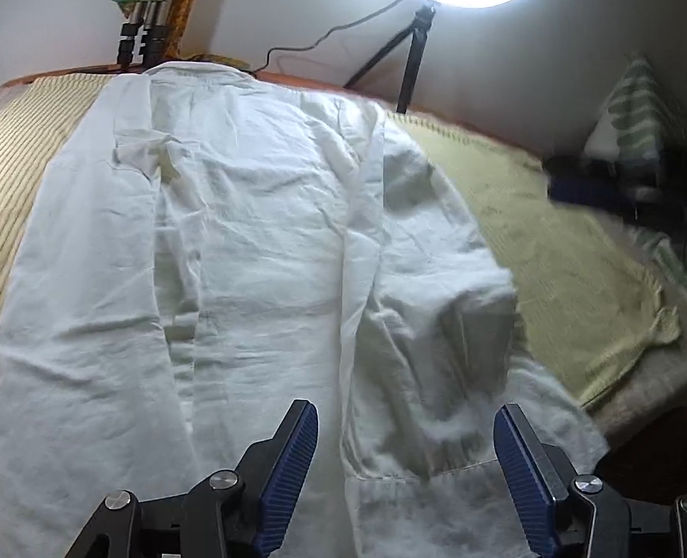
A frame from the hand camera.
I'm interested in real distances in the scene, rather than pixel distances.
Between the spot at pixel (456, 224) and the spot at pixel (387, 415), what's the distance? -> ~19.4 centimetres
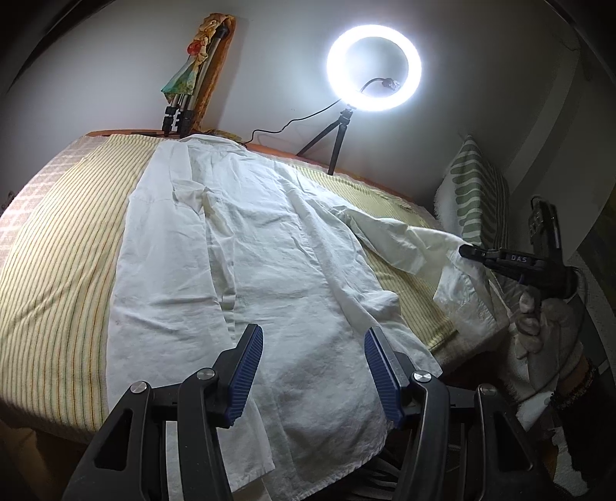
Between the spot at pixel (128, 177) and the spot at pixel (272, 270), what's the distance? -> ~27.4 centimetres
